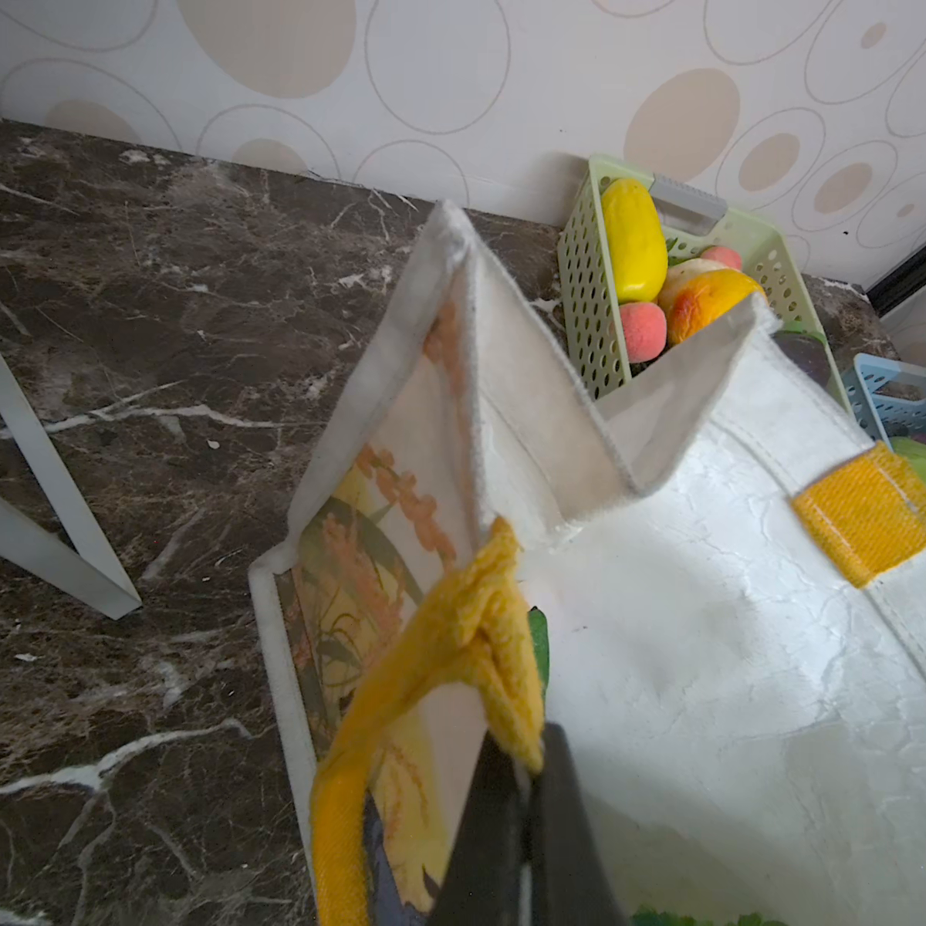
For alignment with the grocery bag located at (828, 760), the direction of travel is right.
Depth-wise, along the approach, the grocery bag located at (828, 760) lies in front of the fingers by 83 mm.
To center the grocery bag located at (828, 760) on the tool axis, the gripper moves 135 mm right and 119 mm down.
